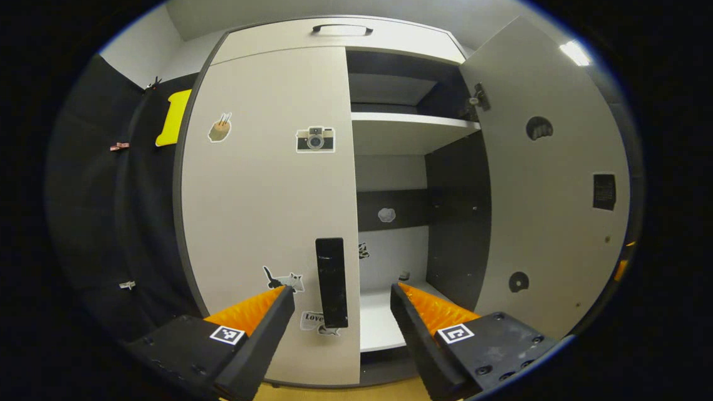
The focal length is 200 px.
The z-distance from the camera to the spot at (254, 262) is 23.2 centimetres.
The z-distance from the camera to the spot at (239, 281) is 22.8 centimetres.
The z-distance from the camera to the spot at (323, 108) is 24.5 centimetres.
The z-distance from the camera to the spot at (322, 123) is 24.5 centimetres.
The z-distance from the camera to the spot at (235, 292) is 22.7 centimetres.
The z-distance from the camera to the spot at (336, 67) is 24.9 centimetres.
